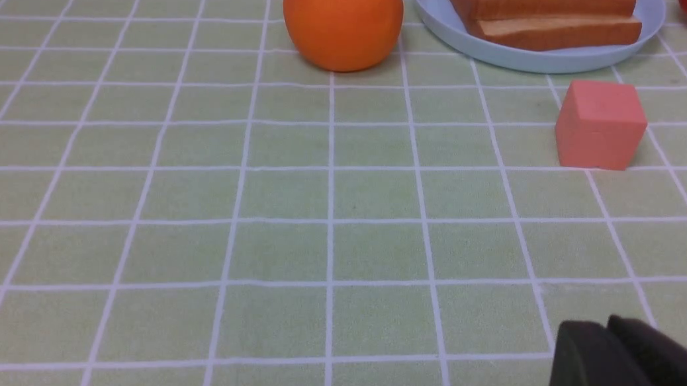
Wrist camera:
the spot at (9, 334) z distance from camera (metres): 0.260
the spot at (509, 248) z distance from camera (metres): 0.293
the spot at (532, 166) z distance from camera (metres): 0.336
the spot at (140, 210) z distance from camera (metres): 0.311
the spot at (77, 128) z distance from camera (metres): 0.357
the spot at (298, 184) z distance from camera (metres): 0.325
